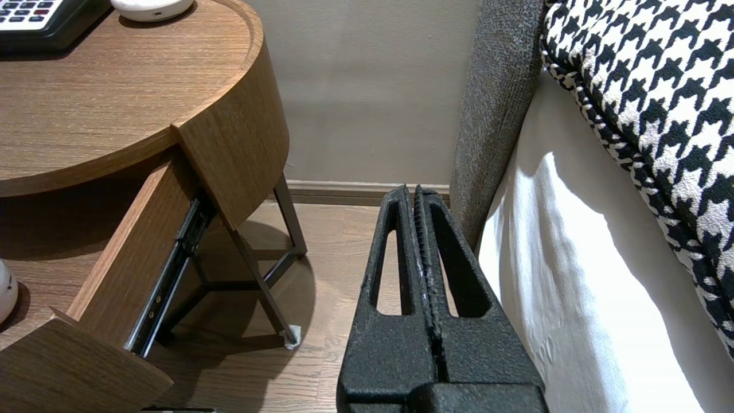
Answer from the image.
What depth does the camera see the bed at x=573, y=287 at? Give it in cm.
29.9
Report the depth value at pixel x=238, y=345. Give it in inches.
36.0
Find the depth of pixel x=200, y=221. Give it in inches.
15.5
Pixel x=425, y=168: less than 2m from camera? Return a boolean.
True
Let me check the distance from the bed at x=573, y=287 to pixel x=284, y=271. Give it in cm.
81.6
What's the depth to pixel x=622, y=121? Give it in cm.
24.6
